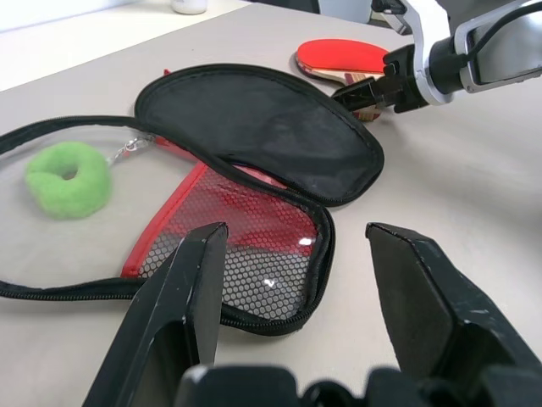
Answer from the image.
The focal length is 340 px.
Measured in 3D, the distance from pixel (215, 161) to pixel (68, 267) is 12.4 cm.
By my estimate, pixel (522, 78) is 23.9 cm from the camera.
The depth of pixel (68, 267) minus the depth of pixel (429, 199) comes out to -7.2 cm.
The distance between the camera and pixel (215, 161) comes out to 26.2 cm.
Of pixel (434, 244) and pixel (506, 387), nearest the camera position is pixel (506, 387).
